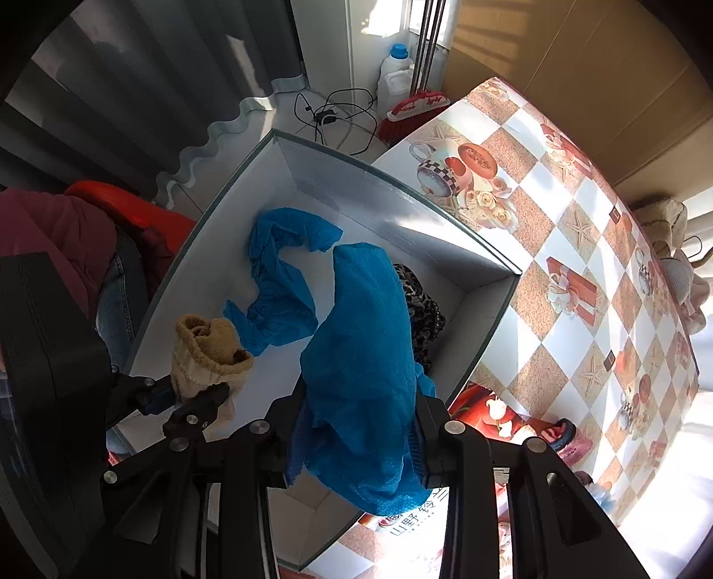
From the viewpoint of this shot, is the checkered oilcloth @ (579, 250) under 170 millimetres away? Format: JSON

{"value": false}

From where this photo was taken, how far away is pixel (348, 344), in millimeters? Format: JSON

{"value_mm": 90}

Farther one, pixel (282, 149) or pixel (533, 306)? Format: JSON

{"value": "pixel (533, 306)"}

